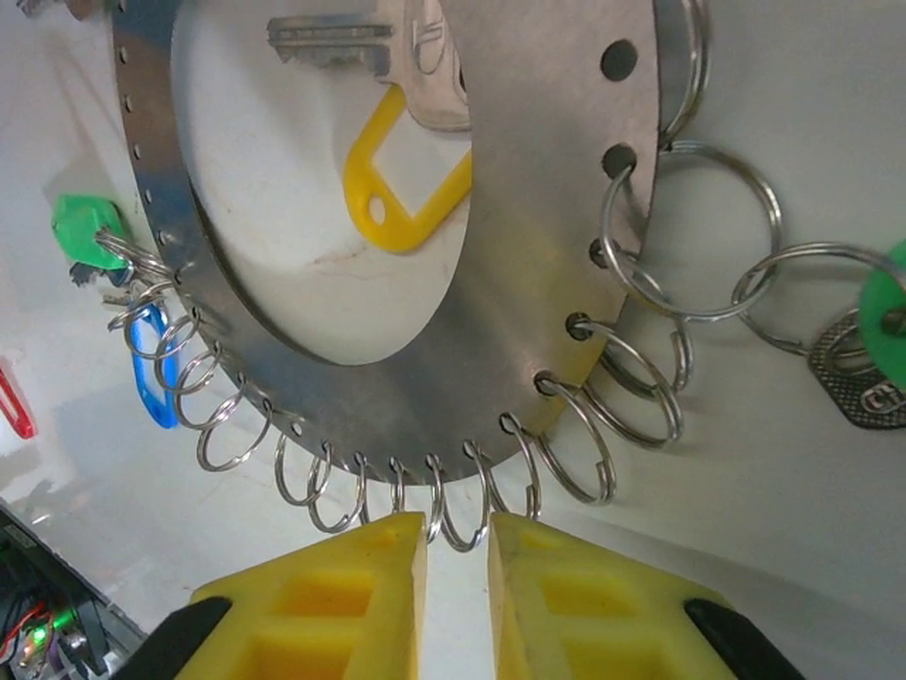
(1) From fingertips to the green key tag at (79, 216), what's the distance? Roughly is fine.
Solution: 6 in
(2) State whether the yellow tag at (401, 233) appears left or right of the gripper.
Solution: left
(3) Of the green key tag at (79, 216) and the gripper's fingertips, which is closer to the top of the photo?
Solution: the green key tag at (79, 216)
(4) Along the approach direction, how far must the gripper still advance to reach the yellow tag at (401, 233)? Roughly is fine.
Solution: 1 in
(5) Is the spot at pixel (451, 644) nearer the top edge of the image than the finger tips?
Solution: no
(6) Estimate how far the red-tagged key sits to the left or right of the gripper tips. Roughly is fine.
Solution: 9 in to the left
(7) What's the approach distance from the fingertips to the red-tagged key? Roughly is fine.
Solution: 7 in
